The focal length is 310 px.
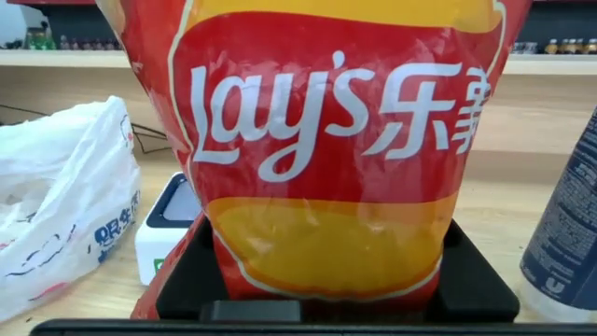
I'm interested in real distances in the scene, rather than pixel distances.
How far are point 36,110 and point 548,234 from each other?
0.83 meters

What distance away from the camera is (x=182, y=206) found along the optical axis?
301 mm

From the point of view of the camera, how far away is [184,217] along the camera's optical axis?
0.941 feet

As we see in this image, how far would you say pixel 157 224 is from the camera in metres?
0.28

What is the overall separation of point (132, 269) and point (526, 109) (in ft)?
1.84

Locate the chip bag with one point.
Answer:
[337, 160]

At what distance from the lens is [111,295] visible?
272 mm

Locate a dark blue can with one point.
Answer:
(569, 232)

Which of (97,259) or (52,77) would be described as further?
(52,77)

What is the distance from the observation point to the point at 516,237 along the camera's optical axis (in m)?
0.37

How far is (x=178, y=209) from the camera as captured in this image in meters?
0.30

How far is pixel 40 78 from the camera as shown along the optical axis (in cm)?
58.0

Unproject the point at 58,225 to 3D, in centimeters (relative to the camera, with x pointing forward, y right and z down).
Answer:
(26.1, -20.6, 5.0)

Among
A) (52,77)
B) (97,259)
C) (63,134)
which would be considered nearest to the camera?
(97,259)

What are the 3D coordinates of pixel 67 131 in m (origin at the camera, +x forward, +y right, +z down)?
(0.380, -0.288, -0.045)

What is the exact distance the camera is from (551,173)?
489 mm

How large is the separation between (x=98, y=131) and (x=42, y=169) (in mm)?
154

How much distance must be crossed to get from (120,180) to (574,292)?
1.372ft

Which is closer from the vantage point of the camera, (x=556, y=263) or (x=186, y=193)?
(x=556, y=263)

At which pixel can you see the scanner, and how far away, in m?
[167, 224], 0.275 m
